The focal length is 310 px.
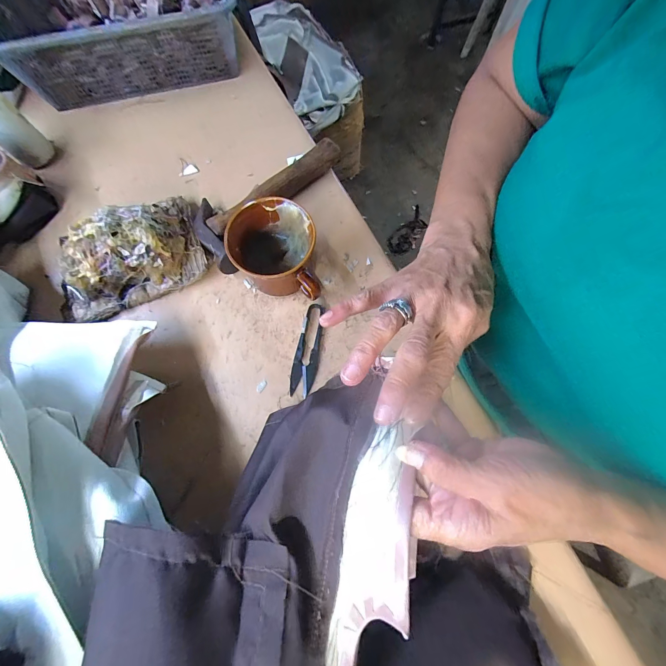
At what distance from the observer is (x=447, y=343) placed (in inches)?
7.53

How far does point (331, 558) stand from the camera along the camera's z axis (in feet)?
0.652

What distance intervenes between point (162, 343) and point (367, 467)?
0.263 metres

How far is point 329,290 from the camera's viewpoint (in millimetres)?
353

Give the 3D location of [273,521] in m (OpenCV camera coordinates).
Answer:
(-0.038, 0.122, 0.199)

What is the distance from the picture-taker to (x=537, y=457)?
165 mm

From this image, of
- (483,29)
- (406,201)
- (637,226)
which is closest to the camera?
(637,226)

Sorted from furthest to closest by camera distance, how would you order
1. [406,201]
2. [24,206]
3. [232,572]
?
[406,201]
[24,206]
[232,572]

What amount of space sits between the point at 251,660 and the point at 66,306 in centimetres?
37.3

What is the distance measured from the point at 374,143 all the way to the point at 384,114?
0.210 m

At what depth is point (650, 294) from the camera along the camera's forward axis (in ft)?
0.502

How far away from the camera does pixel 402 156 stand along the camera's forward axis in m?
1.365

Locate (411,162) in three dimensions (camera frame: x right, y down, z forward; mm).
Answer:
(348, -756, 1360)

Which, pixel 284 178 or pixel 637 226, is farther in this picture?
pixel 284 178

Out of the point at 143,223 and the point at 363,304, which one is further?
the point at 143,223

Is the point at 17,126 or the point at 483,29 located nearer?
the point at 17,126

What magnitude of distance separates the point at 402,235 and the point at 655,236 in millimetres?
1138

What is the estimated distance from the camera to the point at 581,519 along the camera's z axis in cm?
14.5

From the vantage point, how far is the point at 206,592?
0.183 metres

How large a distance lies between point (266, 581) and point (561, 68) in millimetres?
382

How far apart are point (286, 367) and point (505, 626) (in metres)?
0.279

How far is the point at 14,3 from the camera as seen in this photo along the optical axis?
0.426 m

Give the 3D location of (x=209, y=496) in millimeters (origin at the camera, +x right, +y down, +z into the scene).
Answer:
(-116, 154, 290)
